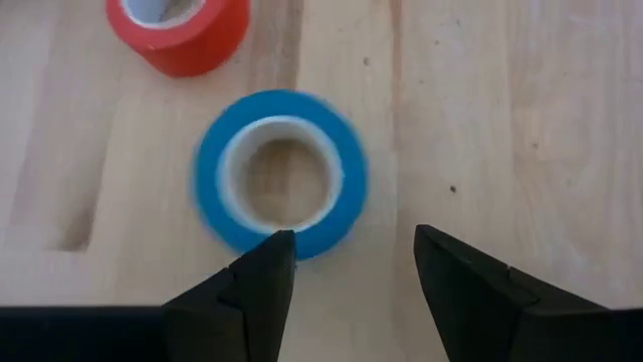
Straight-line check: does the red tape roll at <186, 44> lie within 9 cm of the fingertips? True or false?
False
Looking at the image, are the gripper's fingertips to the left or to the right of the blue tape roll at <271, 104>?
right
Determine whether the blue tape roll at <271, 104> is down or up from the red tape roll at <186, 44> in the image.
down
